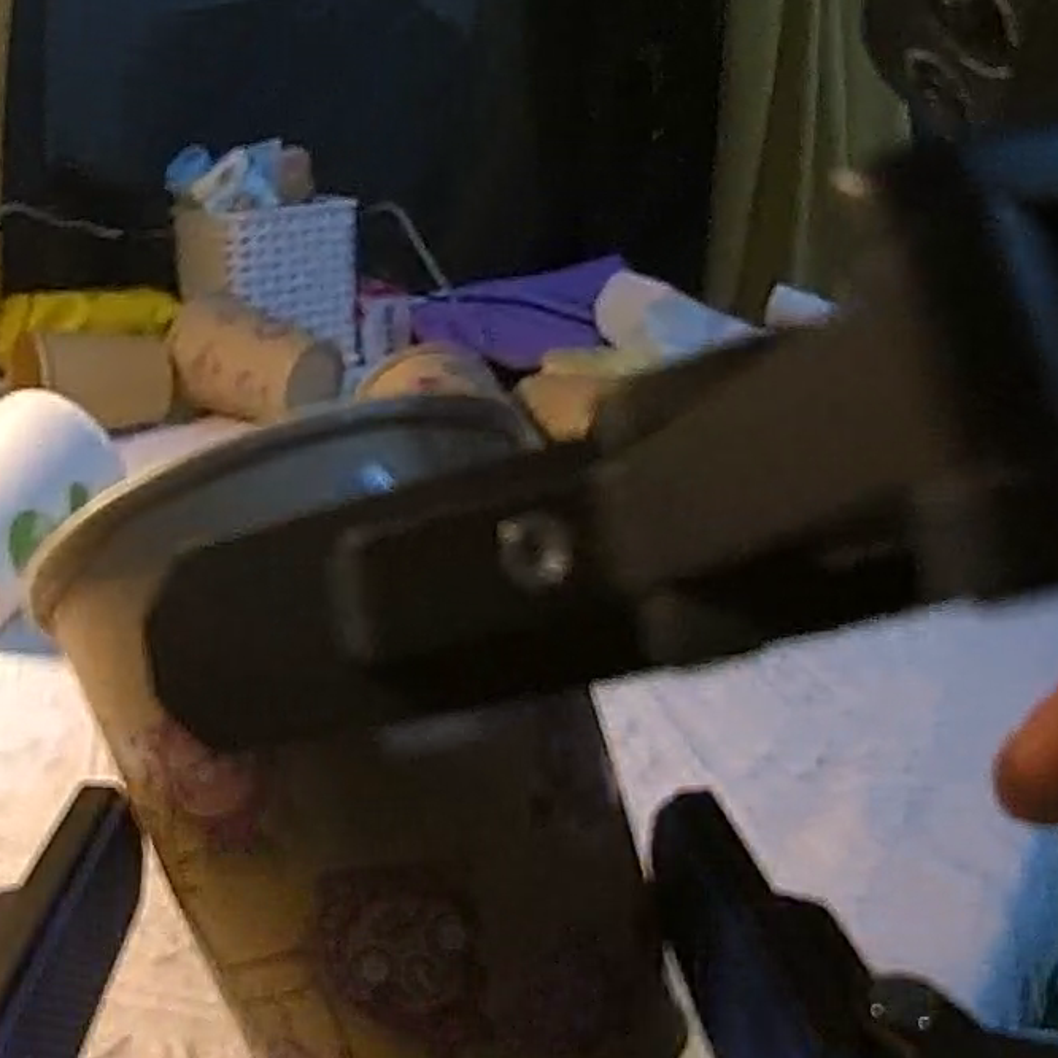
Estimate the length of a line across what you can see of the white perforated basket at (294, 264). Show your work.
Actual size ≈ 12.3 cm
Opposite edges: (178, 278), (356, 278)
Size in the image = 356 − 178 = 178 px
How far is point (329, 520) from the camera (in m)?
0.08
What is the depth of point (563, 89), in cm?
117.4
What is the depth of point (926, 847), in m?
0.23
